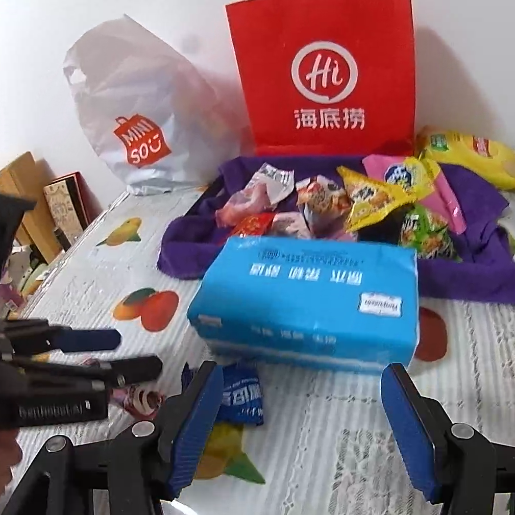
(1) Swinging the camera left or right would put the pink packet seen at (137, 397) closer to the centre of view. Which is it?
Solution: left
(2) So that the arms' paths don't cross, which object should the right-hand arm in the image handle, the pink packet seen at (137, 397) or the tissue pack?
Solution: the tissue pack
